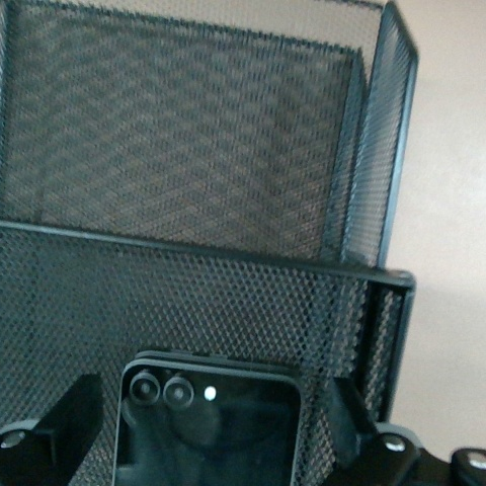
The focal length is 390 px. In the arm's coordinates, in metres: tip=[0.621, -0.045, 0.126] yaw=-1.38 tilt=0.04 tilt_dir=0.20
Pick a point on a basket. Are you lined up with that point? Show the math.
Basket: at (172, 153)
Spot straight below the gripper: (219, 387)
Error right in the image ≈ -0.038 m
Error up in the image ≈ 0.115 m
Image right, in the arm's axes = (cos(yaw), sin(yaw)) = (cos(-1.38), sin(-1.38)) = (0.190, -0.982)
Image up, in the arm's axes = (-sin(yaw), cos(yaw)) = (0.982, 0.190)
Move = error right × image right + error up × image up = -0.038 × (0.190, -0.982) + 0.115 × (0.982, 0.190) = (0.106, 0.059) m
Goal = tip + move = (0.621, -0.045) + (0.106, 0.059) = (0.727, 0.014) m
Distance to move = √(0.106² + 0.059²) = 0.121 m
Lined up (within 0.02 m)? 0.121 ≥ 0.02, so no
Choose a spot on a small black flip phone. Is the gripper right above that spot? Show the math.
Small black flip phone: at (211, 439)
Spot straight below the gripper: (219, 387)
Error right in the image ≈ -0.003 m
Error up in the image ≈ -0.016 m
Image right, in the arm's axes = (cos(yaw), sin(yaw)) = (cos(-1.38), sin(-1.38)) = (0.190, -0.982)
Image up, in the arm's axes = (-sin(yaw), cos(yaw)) = (0.982, 0.190)
Move = error right × image right + error up × image up = -0.003 × (0.190, -0.982) + (-0.016) × (0.982, 0.190) = (-0.016, 0.000) m
Goal = tip + move = (0.621, -0.045) + (-0.016, 0.000) = (0.605, -0.045) m
Distance to move = √((-0.016)² + 0.000²) = 0.016 m
Lined up (within 0.02 m)? 0.016 < 0.02, so yes
